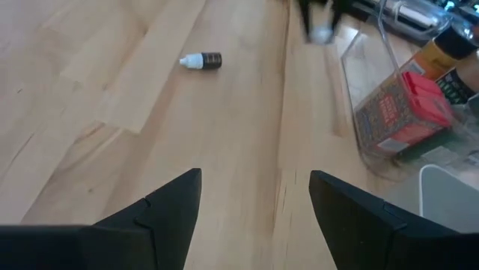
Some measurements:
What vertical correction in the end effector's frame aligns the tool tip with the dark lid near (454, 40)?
0.062 m up.

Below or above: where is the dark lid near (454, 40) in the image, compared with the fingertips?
Above.

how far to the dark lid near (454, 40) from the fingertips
About 0.348 m.

